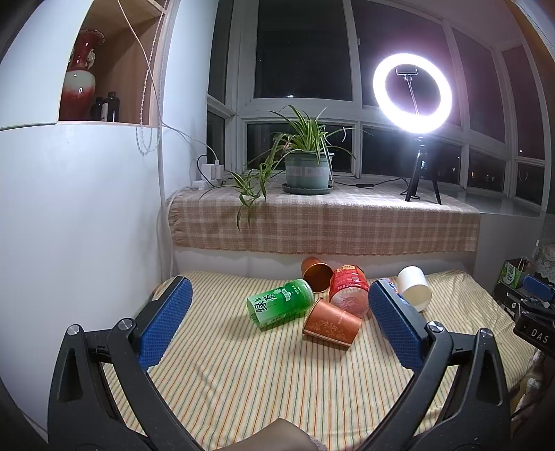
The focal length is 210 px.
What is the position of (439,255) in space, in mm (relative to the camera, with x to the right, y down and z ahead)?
(471, 104, 487)

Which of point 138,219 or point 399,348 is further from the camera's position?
point 138,219

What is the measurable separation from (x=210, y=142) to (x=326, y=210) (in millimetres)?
755

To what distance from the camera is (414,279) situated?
1.189ft

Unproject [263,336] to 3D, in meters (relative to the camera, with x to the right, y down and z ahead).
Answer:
(-0.026, 0.202, 0.329)

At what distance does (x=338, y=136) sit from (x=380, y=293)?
1211 mm

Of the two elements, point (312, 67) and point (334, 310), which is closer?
point (334, 310)

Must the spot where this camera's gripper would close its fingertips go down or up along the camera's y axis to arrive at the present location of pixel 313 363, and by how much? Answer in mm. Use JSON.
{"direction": "down", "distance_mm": 185}

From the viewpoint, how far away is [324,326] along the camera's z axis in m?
0.29

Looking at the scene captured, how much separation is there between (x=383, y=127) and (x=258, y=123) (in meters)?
0.75

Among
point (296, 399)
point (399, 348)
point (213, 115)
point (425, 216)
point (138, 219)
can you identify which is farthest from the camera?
point (213, 115)

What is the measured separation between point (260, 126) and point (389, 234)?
992 millimetres

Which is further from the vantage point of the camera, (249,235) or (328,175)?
(328,175)

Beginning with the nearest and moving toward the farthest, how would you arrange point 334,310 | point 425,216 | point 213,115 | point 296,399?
1. point 296,399
2. point 334,310
3. point 425,216
4. point 213,115

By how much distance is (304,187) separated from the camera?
0.57m

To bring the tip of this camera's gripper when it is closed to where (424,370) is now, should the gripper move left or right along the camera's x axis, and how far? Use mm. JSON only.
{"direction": "right", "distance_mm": 46}

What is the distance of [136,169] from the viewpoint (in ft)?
1.30

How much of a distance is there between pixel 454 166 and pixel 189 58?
167.0cm

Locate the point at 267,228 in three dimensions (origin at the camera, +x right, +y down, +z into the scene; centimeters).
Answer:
(-2.4, 2.0, 50.5)

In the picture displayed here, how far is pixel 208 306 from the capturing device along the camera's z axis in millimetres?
402

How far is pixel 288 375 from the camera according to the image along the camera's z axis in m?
0.25

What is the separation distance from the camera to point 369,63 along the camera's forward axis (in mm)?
958

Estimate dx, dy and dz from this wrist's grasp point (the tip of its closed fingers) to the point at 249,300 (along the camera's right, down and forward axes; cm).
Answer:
(-5.0, 10.6, 22.0)

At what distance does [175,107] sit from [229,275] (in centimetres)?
50.2

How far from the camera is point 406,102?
0.48 m

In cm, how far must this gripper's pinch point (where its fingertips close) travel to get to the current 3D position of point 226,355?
24.9

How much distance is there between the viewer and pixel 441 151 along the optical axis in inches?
43.10
